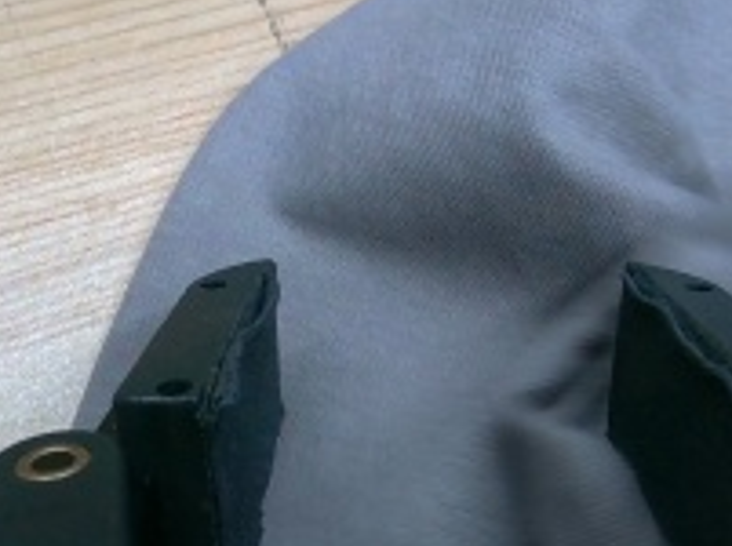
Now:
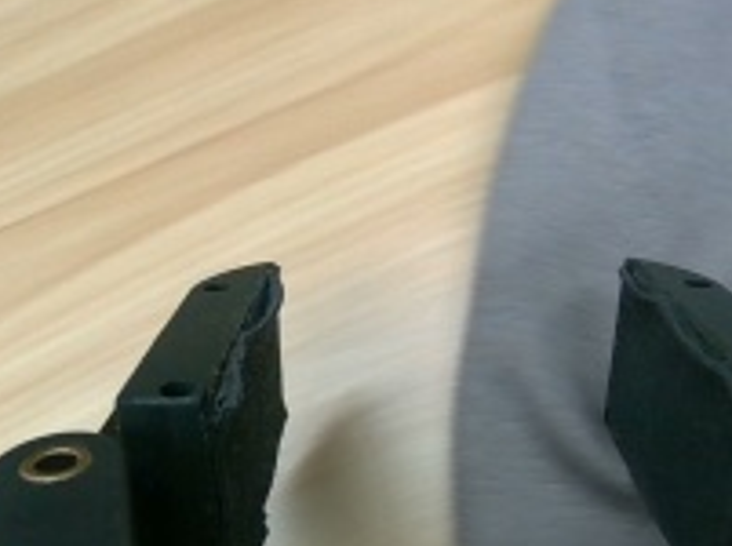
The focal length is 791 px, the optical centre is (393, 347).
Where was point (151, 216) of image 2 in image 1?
out of view
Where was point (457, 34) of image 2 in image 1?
out of view
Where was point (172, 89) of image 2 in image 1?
out of view
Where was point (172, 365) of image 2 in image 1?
on the gripper
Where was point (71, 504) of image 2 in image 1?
on the gripper
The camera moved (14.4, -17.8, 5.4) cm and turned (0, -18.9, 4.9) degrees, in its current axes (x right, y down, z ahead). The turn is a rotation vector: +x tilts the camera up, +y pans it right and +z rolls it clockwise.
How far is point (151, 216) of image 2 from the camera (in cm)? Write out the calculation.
In image 1: out of view, so can't triangulate
Depth ≈ 13.8 cm
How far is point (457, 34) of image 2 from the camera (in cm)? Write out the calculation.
In image 1: out of view, so can't triangulate
Depth ≈ 14.4 cm
